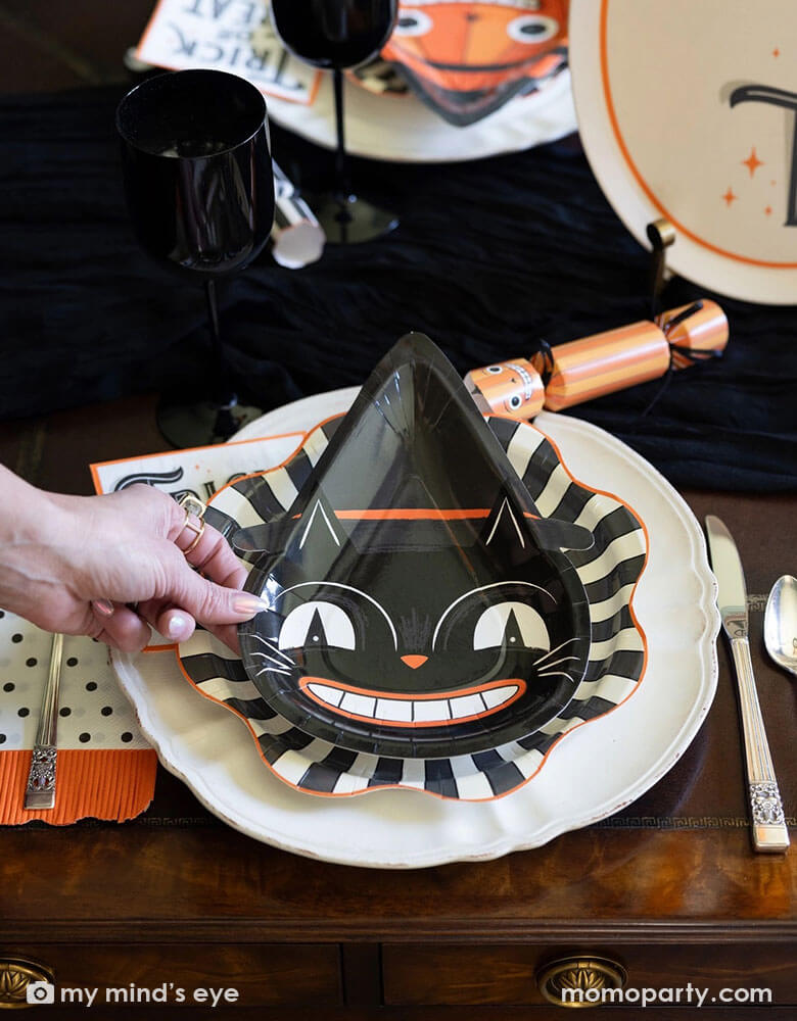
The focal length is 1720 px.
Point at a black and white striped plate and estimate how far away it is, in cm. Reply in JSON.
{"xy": [452, 771], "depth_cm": 82.1}
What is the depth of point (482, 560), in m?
0.92
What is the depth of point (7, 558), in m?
0.82
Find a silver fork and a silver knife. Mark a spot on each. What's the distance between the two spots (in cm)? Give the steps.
Silver fork: at (47, 739), depth ≈ 88.0 cm
Silver knife: at (749, 695), depth ≈ 89.5 cm
Difference in the image plane ≈ 36.3 cm
Depth difference = 89.5 - 88.0 = 1.5 cm
Total distance = √(difference in the image plane² + depth difference²) = √(36.3² + 1.5²) = 36.3 cm
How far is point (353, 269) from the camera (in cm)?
113.4
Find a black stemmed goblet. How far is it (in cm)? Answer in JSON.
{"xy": [199, 205], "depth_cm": 89.2}
